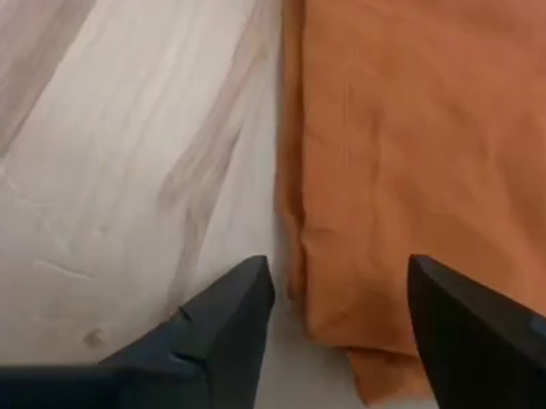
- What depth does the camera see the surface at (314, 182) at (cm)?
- Looks like 11.5cm.
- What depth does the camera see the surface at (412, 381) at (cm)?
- Looks like 10.8cm.
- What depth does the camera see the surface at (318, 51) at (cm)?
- Looks like 12.7cm.
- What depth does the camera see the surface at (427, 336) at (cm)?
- Looks like 9.2cm.
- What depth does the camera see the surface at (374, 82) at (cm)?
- Looks like 13.0cm.
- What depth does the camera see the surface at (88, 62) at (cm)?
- Looks like 11.1cm.
